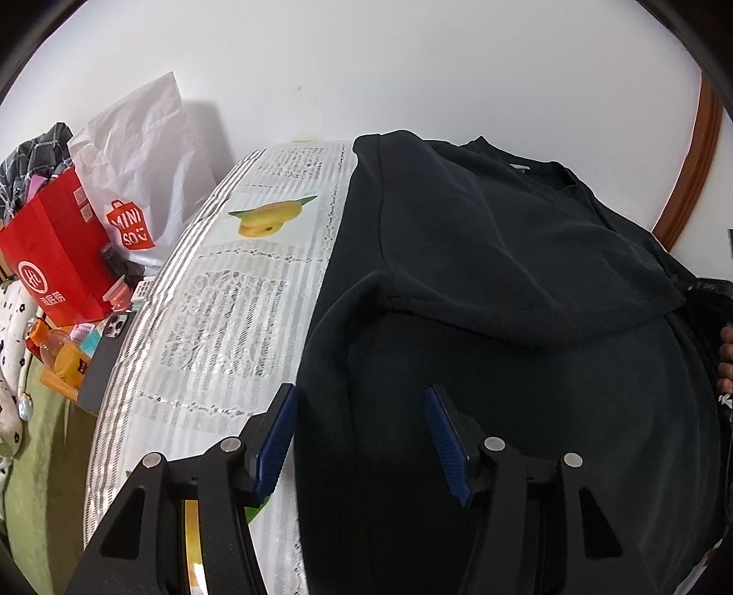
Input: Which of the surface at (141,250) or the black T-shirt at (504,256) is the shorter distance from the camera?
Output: the black T-shirt at (504,256)
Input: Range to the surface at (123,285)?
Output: 363 millimetres
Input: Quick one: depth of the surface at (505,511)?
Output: 48 millimetres
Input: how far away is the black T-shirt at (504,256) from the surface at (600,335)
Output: 107 millimetres
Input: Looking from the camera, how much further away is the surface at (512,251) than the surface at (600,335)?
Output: 50 millimetres
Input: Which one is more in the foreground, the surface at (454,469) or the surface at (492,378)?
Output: the surface at (454,469)
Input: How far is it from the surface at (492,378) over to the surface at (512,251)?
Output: 126 millimetres
